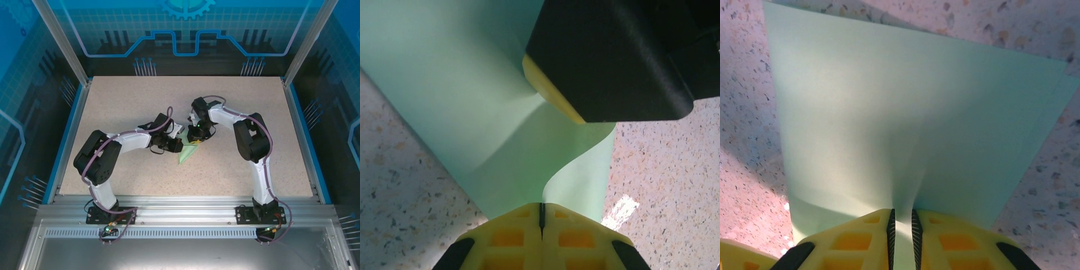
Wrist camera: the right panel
**Robot, how far are your fingertips from the sheet @ <905, 112>?
1) 9.7cm 2) 4.7cm 3) 19.9cm**
2)

